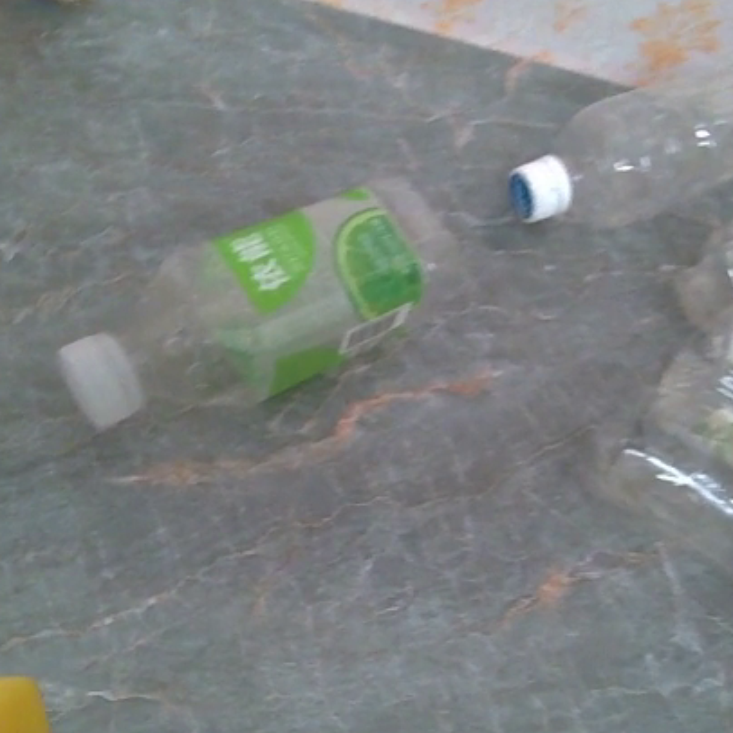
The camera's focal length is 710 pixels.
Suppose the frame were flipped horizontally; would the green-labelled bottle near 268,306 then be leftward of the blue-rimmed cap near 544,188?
no
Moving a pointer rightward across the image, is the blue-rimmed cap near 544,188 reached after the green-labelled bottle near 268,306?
yes
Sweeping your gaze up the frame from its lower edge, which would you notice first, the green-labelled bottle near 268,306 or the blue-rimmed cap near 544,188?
the green-labelled bottle
